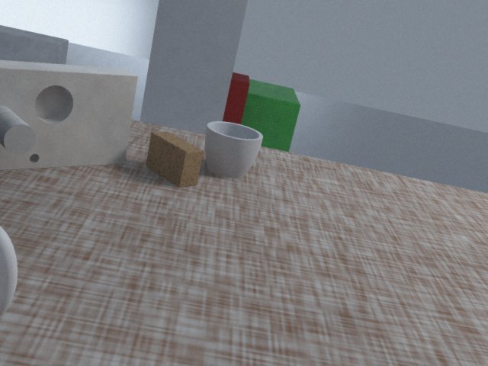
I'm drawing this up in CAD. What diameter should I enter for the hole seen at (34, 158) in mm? 9 mm
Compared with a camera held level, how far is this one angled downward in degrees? 20 deg
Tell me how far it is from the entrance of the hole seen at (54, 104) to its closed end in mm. 14 mm
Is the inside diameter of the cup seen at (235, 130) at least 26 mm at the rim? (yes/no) yes
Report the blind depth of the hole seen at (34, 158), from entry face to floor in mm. 6 mm
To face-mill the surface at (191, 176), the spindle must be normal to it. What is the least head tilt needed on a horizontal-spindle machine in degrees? 0 deg
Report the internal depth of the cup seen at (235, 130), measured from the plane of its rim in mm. 46 mm
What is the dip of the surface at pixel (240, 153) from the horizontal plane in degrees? 83 deg
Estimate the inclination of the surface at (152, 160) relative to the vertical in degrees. 0 deg
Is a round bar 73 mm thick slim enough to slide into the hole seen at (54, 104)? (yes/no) no
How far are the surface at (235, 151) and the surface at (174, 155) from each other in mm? 74 mm
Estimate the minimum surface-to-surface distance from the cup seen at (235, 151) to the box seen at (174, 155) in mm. 35 mm
